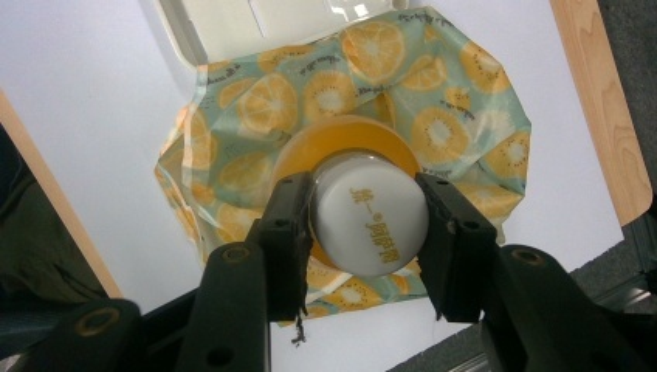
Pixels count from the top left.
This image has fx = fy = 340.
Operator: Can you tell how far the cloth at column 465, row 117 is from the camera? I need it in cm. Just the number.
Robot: 26.6
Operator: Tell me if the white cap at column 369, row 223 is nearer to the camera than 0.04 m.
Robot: Nope
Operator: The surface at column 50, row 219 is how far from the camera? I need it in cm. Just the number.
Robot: 35.8
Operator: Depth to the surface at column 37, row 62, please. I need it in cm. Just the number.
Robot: 27.8
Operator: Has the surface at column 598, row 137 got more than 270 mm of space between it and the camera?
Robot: Yep
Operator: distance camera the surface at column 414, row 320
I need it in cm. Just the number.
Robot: 35.5
